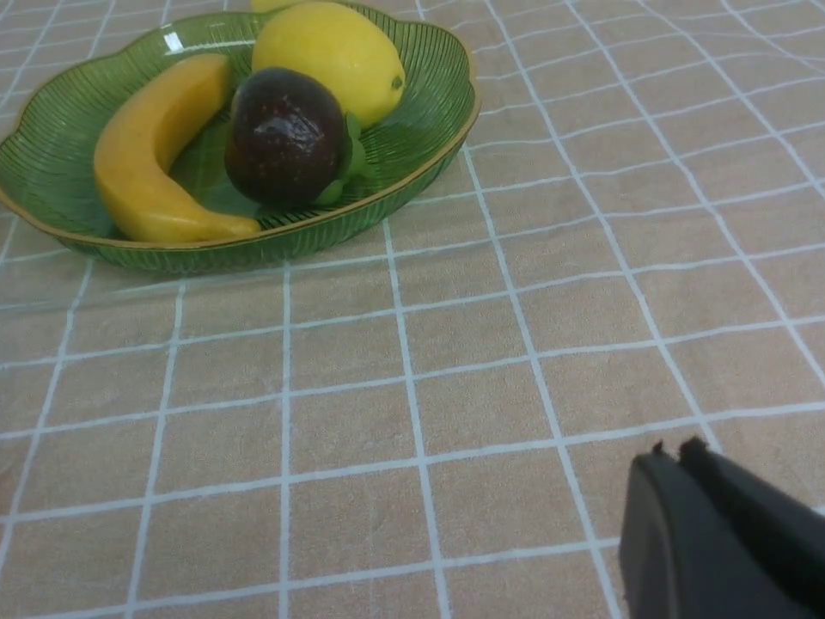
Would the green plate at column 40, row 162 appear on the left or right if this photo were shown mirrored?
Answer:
right
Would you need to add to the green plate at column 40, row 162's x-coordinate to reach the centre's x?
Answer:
yes
